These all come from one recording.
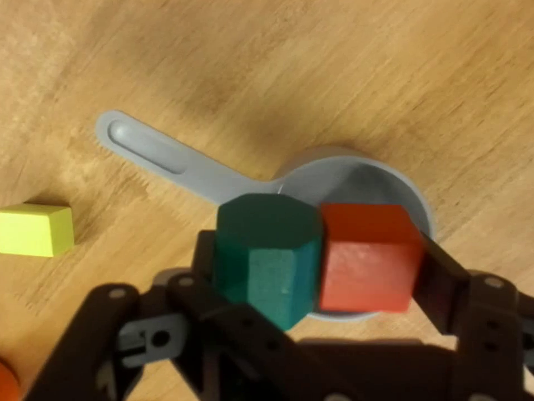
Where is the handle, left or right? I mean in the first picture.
left

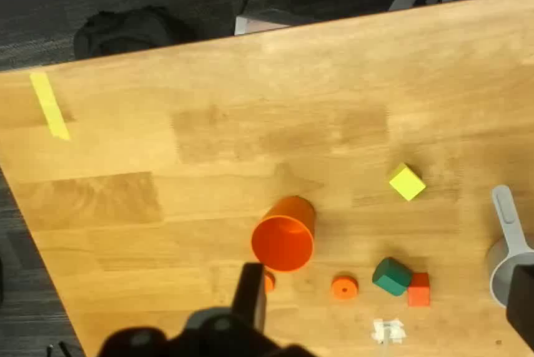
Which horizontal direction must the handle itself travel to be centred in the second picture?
left

